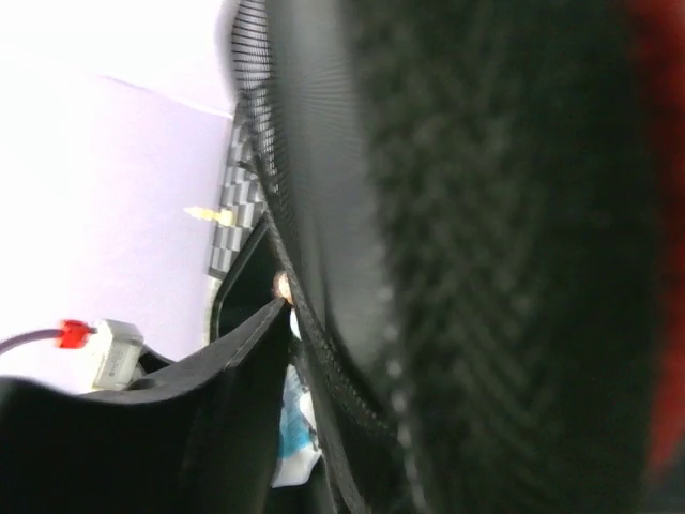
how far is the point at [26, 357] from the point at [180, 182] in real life approximately 40.0 centimeters
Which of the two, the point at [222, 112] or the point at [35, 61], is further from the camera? the point at [222, 112]
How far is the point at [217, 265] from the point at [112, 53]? approximately 38.9 centimeters
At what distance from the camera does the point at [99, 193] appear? approximately 75.7 centimeters
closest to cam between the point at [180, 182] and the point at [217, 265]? the point at [217, 265]
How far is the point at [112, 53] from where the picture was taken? approximately 68.5 centimeters
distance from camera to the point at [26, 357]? approximately 69.7 centimeters
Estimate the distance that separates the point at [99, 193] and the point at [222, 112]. approximately 29.0 centimeters
